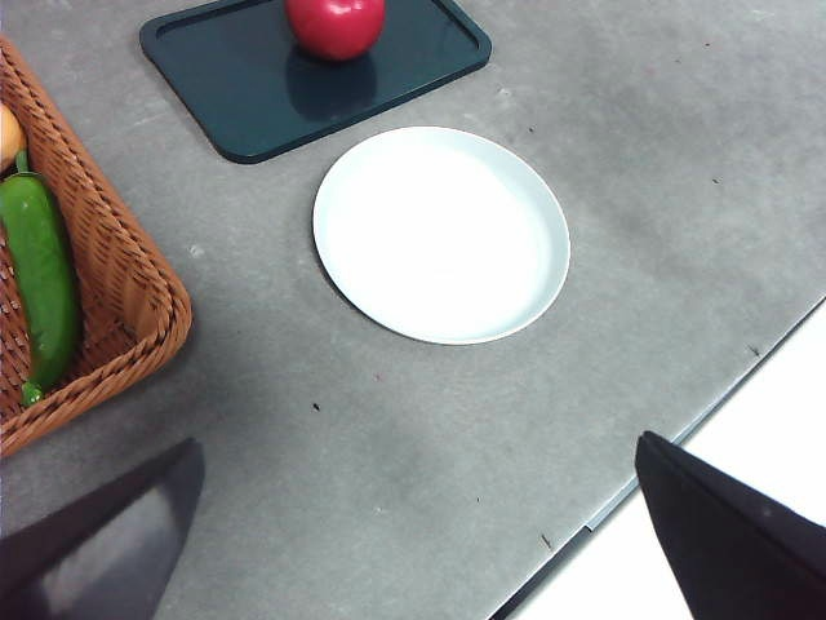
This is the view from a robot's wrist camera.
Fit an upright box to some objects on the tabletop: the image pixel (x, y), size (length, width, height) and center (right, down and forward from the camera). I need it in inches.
white plate: [434, 234]; [7.1, 6.8, 0.6]; [0.9, -2.3, 17.0] in

